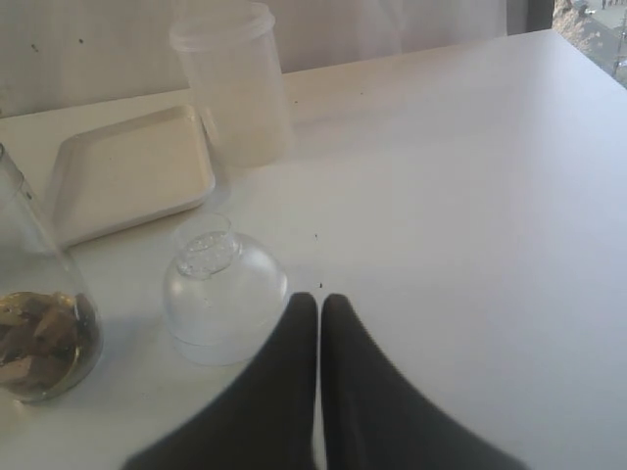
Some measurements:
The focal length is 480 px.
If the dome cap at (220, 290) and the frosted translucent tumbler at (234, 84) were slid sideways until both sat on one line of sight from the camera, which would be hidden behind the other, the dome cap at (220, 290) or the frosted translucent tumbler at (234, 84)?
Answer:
the frosted translucent tumbler
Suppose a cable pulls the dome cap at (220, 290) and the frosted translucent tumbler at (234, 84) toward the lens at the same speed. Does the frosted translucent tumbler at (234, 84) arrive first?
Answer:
no
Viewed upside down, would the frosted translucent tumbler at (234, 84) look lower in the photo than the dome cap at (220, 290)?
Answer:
yes
